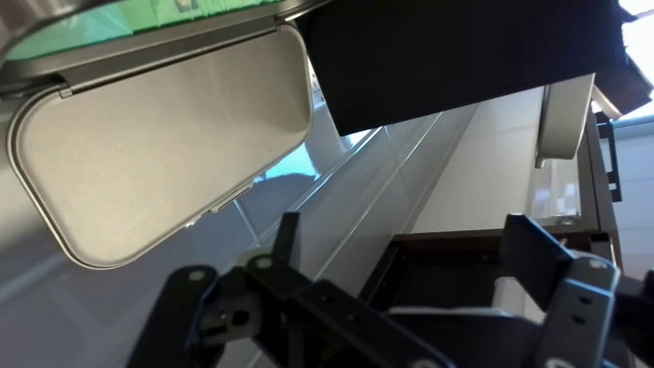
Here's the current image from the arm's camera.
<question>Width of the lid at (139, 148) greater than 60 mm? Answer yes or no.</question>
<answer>yes</answer>
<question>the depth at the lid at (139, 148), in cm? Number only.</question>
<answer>23.0</answer>
